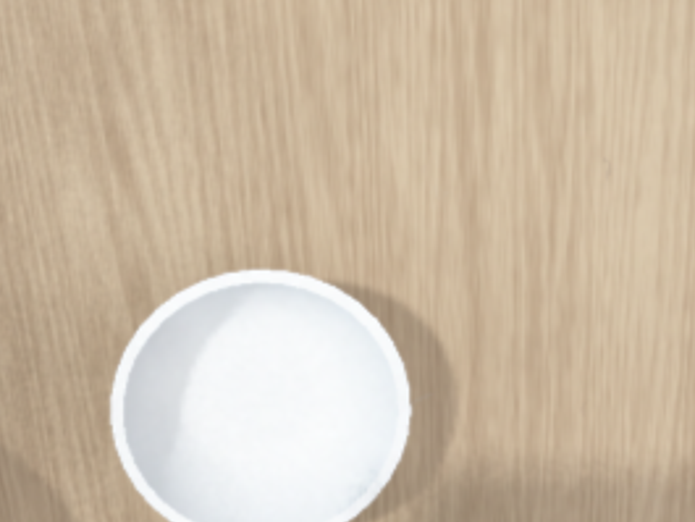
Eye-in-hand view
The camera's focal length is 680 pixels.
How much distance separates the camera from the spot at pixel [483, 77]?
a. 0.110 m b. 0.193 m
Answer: b. 0.193 m
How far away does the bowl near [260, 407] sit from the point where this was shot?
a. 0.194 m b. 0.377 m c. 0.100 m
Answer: a. 0.194 m
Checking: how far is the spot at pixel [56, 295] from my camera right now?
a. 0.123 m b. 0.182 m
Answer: b. 0.182 m
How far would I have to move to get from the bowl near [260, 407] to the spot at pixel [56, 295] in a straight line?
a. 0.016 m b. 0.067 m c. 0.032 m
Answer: b. 0.067 m
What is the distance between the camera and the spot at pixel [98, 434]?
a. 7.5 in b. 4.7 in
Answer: a. 7.5 in
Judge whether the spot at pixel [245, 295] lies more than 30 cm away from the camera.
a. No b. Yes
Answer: a. No
